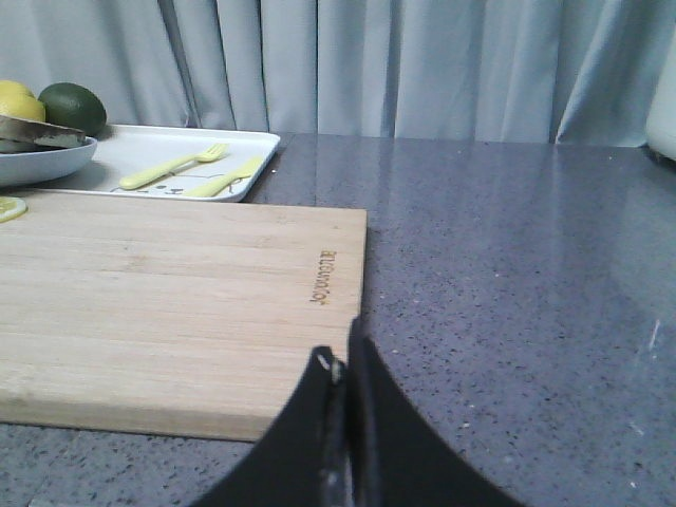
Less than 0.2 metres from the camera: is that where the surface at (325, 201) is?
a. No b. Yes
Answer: a
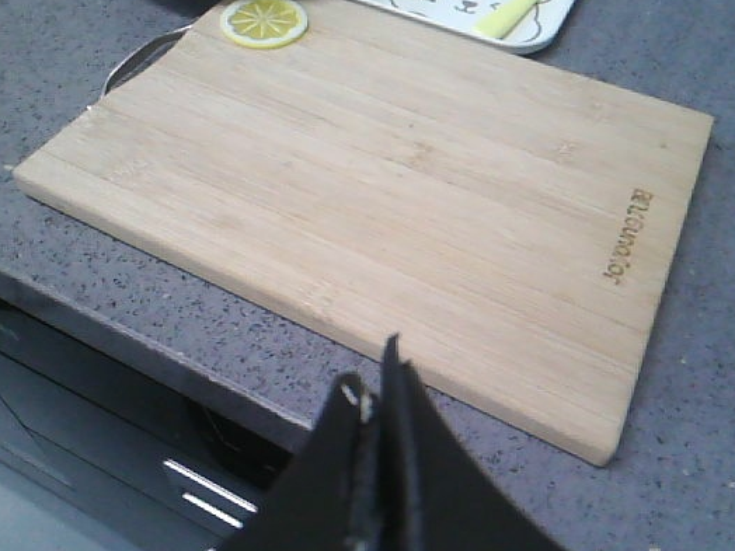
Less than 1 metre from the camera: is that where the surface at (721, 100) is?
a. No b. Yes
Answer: b
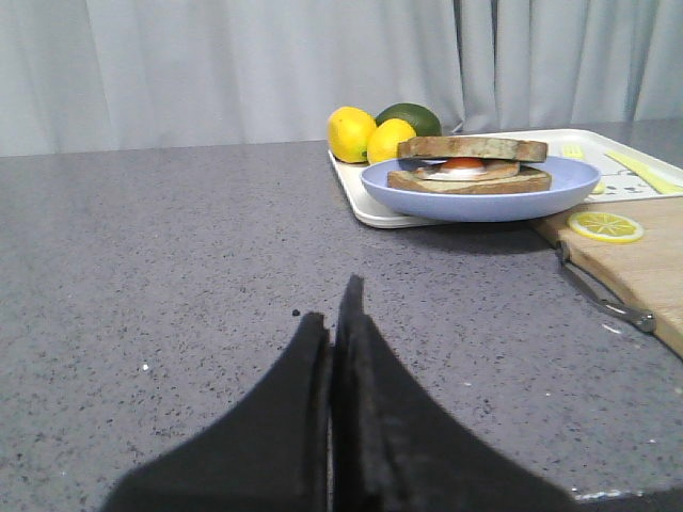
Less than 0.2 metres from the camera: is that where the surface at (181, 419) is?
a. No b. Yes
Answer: a
